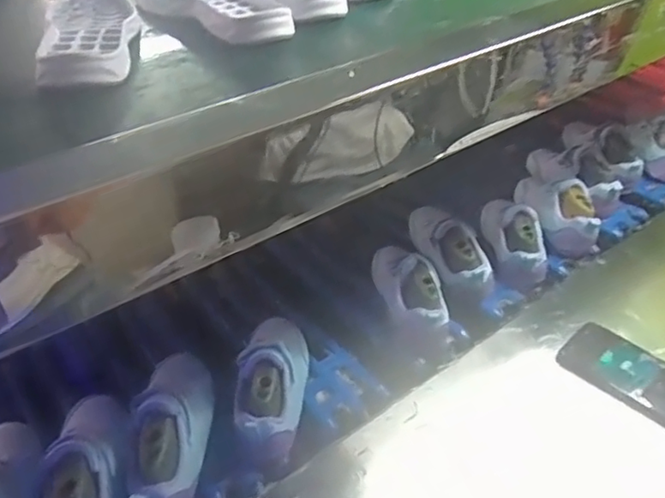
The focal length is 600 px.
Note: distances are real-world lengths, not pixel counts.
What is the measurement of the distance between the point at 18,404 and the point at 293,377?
0.32 metres

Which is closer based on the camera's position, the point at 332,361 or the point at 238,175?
the point at 332,361

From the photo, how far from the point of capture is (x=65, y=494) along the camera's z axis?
0.47 m

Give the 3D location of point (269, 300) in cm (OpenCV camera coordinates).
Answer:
(-8.5, 6.7, 78.3)

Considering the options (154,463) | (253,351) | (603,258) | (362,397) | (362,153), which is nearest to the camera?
(154,463)

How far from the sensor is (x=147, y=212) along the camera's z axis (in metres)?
1.12

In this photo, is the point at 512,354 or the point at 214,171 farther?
the point at 214,171

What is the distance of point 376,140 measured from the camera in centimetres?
114.2

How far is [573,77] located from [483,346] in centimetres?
72.6

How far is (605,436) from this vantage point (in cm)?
65.5

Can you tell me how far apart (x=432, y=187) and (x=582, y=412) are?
20.05 inches

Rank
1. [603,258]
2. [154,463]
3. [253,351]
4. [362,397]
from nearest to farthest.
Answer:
[154,463] → [253,351] → [362,397] → [603,258]

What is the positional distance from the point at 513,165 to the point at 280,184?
41.9 centimetres

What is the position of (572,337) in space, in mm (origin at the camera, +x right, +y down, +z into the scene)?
(258, 96, 694)

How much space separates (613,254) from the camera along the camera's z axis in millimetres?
825

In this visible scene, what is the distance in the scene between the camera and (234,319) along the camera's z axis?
757mm

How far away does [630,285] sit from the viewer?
839 millimetres

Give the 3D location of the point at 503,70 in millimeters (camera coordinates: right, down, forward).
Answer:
(327, -348, 1214)

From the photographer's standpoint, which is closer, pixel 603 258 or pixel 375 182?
pixel 603 258

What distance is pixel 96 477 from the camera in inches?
19.40

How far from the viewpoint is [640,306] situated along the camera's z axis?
0.82m

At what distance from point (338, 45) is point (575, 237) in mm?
465

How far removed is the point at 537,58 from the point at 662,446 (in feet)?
2.57
